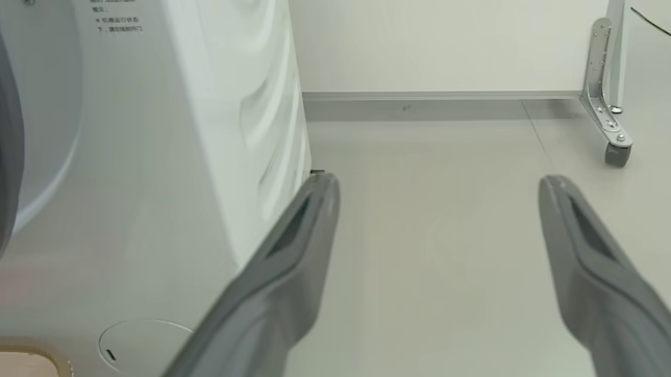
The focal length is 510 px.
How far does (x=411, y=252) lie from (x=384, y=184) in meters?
0.18

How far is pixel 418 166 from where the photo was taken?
37.54 inches

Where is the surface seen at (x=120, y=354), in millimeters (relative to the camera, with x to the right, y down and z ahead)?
(-215, 167, 554)

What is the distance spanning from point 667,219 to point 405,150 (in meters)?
0.48

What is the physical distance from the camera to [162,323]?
52.4 centimetres

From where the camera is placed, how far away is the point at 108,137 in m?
0.40

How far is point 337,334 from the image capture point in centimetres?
65.5

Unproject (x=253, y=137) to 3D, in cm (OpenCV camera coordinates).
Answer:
(-8.4, -5.4, 54.9)

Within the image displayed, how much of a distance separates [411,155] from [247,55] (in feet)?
1.68

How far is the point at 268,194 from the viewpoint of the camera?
0.59m

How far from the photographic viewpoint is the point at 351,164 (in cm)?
97.5

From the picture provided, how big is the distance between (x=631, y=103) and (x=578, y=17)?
1.083ft

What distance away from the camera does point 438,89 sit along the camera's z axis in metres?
1.00

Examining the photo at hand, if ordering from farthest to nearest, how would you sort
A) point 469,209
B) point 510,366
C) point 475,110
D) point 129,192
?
point 475,110 > point 469,209 > point 510,366 > point 129,192

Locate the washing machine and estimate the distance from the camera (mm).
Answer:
(169, 80), 373 mm

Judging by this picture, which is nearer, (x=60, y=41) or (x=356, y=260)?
(x=60, y=41)

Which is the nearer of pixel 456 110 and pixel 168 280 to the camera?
pixel 168 280

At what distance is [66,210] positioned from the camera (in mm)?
442
